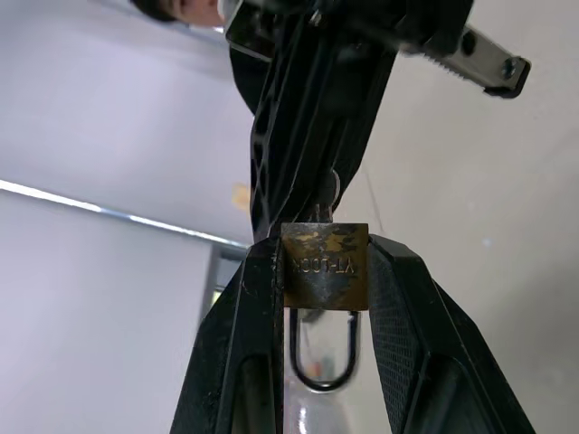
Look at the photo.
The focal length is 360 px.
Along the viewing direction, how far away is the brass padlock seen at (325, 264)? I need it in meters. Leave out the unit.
0.094

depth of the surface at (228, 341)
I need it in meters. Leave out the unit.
0.061

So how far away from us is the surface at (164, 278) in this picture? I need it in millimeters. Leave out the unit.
878

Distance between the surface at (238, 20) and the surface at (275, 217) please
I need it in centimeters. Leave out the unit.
8.0

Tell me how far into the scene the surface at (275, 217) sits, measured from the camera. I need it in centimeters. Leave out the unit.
11.0

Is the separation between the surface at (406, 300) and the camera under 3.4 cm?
No.

